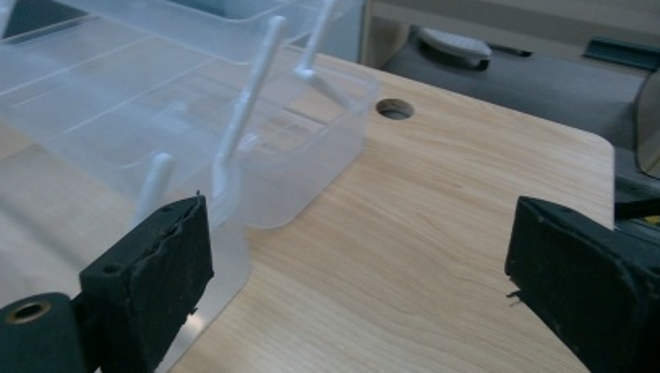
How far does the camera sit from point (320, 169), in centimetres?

Its depth is about 32.1 cm.

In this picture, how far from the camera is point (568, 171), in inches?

15.0 in or so.

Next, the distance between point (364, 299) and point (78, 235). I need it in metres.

About 0.245 m, straight-line.

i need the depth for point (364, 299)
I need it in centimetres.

Maybe 26.5 cm.

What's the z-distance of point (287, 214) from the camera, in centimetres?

About 30.3 cm from the camera.

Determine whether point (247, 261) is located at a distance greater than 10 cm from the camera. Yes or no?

Yes.

